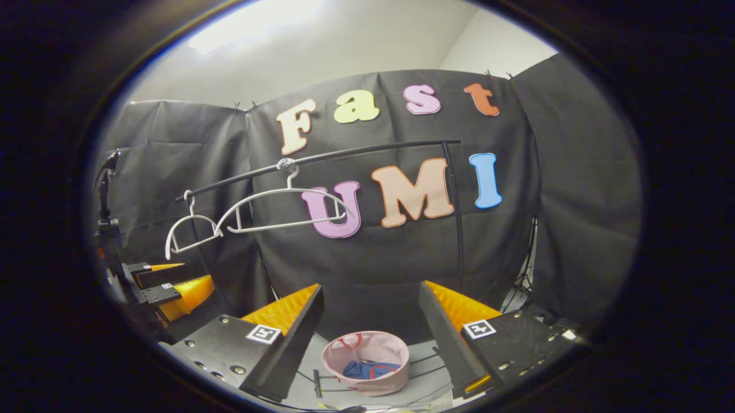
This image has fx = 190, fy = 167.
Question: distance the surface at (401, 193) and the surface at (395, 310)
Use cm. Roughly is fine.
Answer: 75 centimeters

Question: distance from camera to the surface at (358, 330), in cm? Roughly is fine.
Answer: 96 centimeters

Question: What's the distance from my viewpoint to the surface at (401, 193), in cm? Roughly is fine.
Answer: 83 centimeters

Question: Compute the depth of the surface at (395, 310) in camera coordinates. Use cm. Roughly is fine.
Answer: 91 centimeters

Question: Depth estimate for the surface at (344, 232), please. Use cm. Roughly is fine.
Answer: 90 centimeters

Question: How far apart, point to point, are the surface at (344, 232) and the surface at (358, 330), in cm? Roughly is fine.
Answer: 76 centimeters

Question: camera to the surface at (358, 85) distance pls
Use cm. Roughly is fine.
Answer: 84 centimeters

